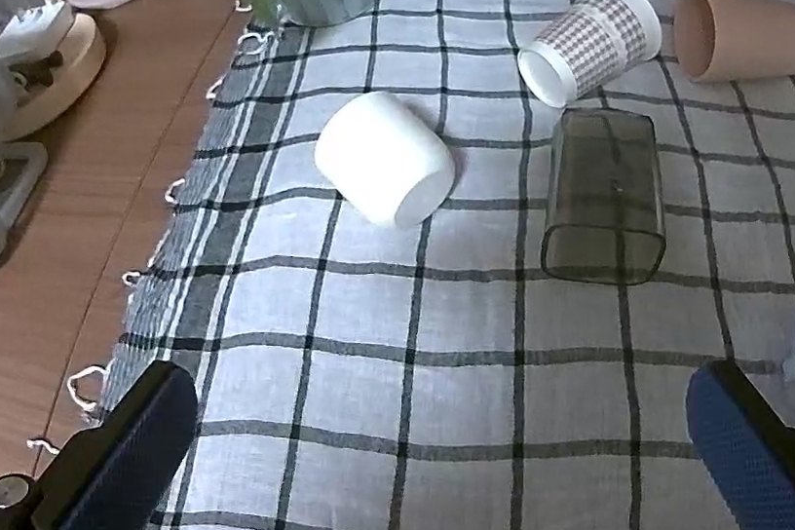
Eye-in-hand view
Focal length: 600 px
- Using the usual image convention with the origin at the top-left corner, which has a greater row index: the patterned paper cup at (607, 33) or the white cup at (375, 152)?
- the white cup
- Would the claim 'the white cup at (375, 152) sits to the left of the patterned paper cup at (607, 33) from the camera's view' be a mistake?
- no
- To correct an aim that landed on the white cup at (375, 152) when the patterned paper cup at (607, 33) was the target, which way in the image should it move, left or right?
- right
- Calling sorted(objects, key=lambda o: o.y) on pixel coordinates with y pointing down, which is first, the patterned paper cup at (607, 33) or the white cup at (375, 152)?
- the patterned paper cup
